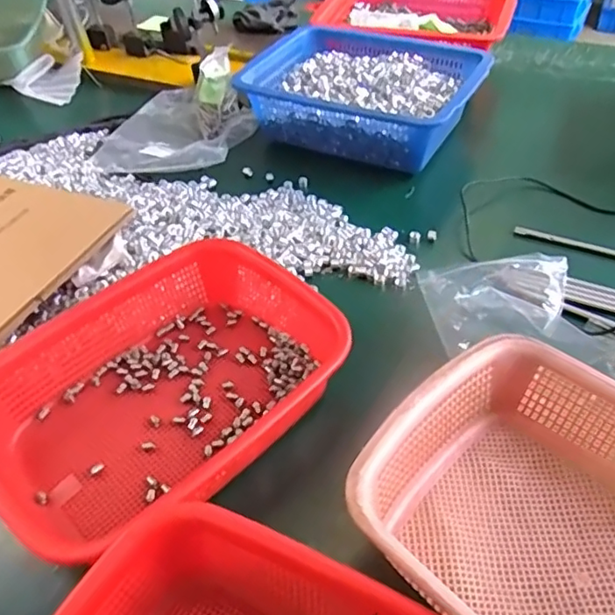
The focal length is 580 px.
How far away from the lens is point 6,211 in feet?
2.199

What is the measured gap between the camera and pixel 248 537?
0.367 meters

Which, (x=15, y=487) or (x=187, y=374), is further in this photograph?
(x=187, y=374)

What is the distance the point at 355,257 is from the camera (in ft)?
2.151

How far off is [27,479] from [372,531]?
29.5cm

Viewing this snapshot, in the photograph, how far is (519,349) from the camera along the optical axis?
45.1 centimetres

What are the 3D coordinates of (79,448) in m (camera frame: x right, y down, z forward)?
(-0.193, 0.119, 0.493)

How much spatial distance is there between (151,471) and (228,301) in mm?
201

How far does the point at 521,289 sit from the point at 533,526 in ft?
0.761

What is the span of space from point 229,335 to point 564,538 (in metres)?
0.333

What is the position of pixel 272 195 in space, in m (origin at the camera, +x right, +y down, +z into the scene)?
(-0.046, -0.143, 0.747)

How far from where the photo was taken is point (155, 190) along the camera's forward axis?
756mm

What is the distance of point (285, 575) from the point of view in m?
0.360

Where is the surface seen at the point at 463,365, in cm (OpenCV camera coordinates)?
(11.7, 4.4, 43.9)

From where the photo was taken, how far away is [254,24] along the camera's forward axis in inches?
42.95

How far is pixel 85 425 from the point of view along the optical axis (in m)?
0.507

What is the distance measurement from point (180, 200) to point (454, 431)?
0.447m

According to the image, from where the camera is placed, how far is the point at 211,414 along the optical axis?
1.650 ft

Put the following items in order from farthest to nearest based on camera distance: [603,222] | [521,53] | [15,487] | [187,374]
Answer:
[521,53], [603,222], [187,374], [15,487]

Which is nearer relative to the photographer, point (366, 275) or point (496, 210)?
point (366, 275)

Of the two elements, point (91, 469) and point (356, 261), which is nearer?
point (91, 469)

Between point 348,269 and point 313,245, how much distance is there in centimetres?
5.1

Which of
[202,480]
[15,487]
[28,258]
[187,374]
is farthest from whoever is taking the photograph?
[28,258]
